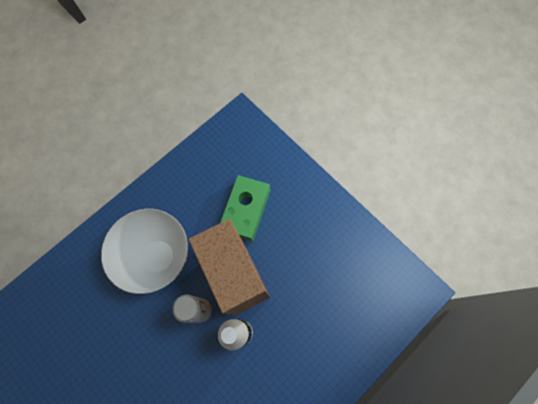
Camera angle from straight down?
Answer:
18°
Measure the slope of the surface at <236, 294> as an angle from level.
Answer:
0°
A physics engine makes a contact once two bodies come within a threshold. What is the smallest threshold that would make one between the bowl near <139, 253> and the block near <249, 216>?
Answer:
8 cm
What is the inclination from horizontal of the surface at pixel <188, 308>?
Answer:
0°
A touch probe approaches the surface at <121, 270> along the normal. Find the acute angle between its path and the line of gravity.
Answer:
56°
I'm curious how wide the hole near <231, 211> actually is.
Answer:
2 cm
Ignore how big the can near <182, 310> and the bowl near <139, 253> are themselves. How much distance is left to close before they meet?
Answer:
5 cm
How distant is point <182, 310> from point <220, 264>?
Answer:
13 cm
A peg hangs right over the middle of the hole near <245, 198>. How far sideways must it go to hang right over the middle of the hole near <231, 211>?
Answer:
5 cm
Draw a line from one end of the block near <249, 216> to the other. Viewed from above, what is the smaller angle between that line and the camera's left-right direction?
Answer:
72°
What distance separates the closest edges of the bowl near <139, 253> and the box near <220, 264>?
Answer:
3 cm
